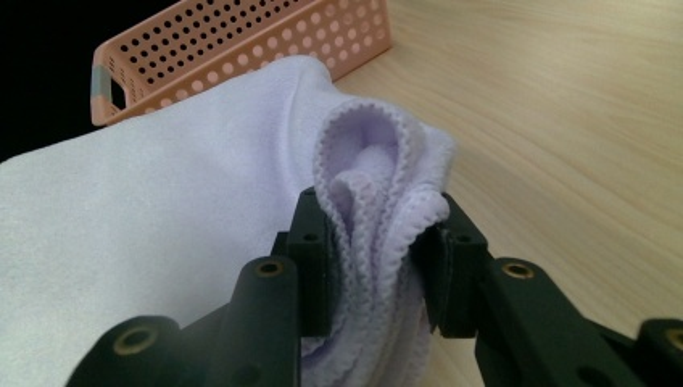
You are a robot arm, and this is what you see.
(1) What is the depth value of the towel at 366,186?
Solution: 9.0 cm.
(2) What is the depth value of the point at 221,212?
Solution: 15.8 cm.
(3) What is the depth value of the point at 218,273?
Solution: 13.7 cm.
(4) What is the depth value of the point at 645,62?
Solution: 25.9 cm.
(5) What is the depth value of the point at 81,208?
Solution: 17.1 cm.
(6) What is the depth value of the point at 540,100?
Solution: 26.6 cm.
